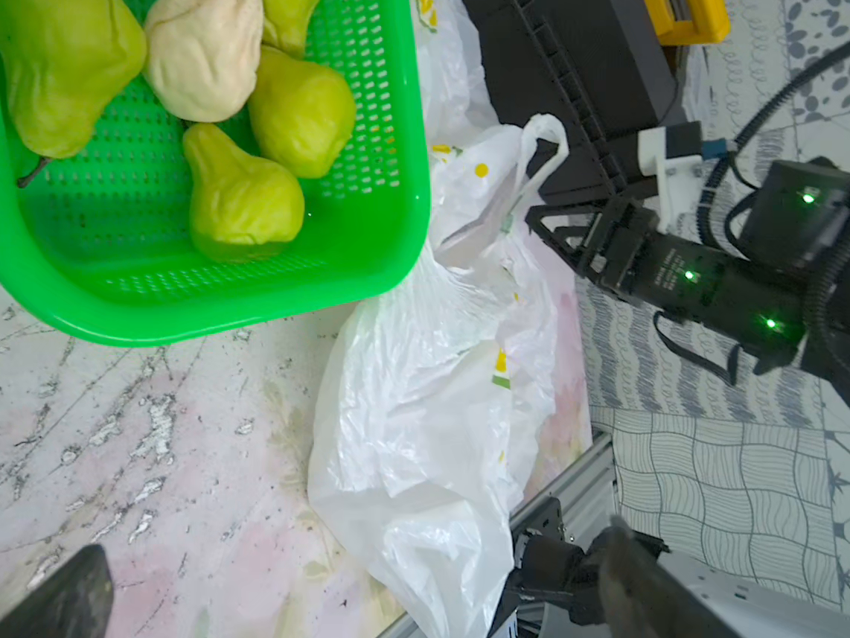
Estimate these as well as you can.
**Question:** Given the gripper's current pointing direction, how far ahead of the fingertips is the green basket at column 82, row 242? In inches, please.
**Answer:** 8.2

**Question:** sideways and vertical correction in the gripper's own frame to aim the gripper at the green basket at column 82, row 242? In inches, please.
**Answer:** left by 6.3 and down by 0.8

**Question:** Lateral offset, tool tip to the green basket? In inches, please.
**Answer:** left by 6.3

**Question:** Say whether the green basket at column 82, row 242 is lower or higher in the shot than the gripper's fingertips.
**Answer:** higher

